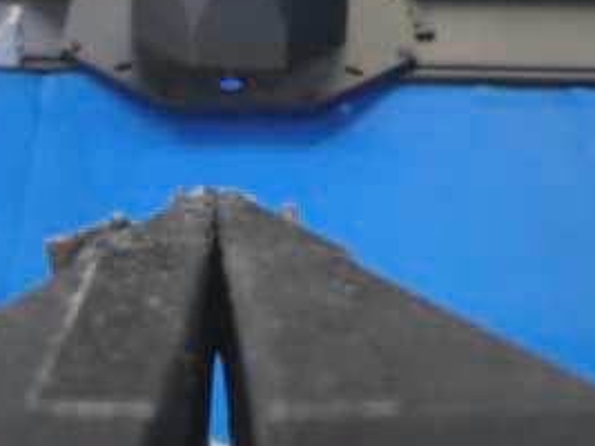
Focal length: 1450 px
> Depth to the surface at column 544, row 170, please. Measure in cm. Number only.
71.9
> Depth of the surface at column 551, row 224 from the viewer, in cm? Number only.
68.1
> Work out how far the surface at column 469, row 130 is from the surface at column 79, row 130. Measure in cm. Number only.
20.0
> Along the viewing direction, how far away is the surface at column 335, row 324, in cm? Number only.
10.2
